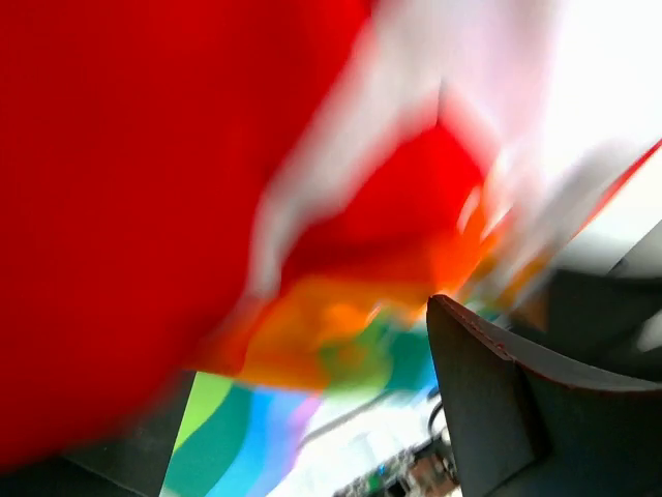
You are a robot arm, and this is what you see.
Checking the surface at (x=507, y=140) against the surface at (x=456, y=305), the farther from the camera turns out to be the surface at (x=507, y=140).
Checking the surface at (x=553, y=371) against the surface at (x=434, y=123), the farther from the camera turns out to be the surface at (x=434, y=123).
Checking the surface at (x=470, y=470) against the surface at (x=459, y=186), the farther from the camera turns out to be the surface at (x=459, y=186).
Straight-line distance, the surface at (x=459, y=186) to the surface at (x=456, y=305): 6.5 cm.
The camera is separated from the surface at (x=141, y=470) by 10.1 cm.
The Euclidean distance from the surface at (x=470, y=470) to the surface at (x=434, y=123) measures 10.9 cm.
